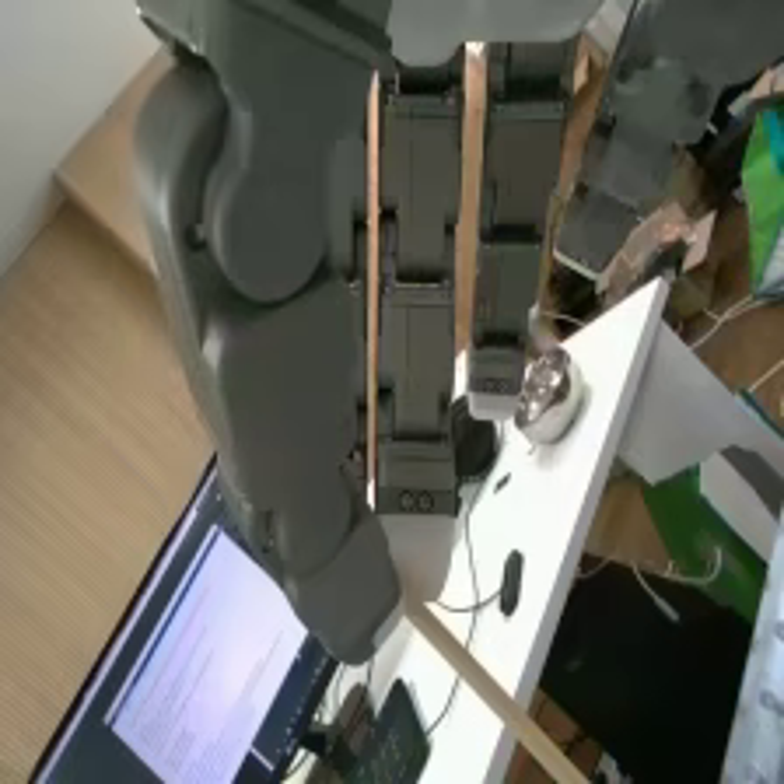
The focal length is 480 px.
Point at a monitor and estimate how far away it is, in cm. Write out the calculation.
Pixel: (208, 677)
Endpoints: (123, 623), (305, 728)
Size in pixels = sqrt((305 - 123)**2 + (728 - 623)**2) = 210 px
Physical size ~ 32.2 cm
Distance from the camera = focal length * physical size / size in pixels = 480 * 32.2 / 210 = 73.6 cm
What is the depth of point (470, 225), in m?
2.955
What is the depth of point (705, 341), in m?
1.747
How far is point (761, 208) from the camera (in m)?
1.530
